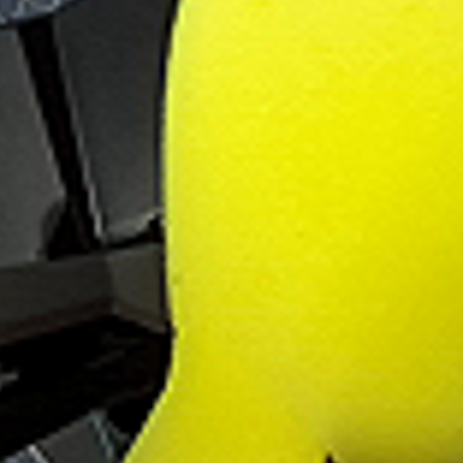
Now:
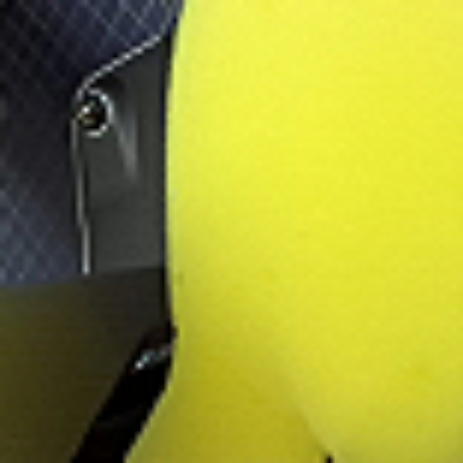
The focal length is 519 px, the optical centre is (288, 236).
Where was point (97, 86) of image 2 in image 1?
out of view
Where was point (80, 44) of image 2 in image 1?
out of view
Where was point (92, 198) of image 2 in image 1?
out of view
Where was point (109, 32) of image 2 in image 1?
out of view
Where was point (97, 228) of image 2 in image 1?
out of view
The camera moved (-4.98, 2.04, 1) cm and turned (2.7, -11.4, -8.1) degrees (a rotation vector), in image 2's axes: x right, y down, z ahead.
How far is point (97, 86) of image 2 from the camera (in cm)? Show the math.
In image 1: out of view, so can't triangulate
Depth by eye ≈ 59.8 cm
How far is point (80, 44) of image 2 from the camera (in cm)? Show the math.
In image 1: out of view, so can't triangulate
Depth by eye ≈ 102.2 cm
